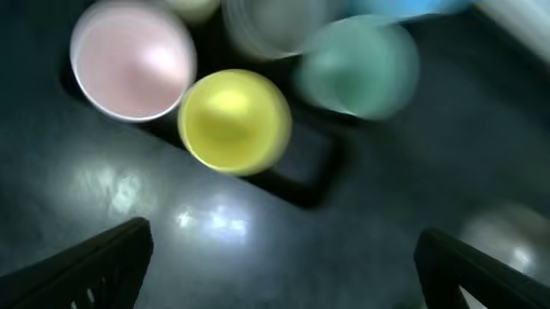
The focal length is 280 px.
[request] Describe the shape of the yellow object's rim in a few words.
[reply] round, roughly circular
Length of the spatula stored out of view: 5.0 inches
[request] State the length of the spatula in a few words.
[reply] 5.0 inches
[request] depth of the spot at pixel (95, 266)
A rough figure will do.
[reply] About 76 mm
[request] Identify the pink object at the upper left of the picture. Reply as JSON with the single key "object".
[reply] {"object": "cup"}
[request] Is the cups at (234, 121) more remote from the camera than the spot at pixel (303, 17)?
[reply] No
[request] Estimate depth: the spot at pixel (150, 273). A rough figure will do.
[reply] About 285 mm
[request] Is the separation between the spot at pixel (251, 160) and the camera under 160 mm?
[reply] No
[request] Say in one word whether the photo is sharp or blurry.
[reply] blurry
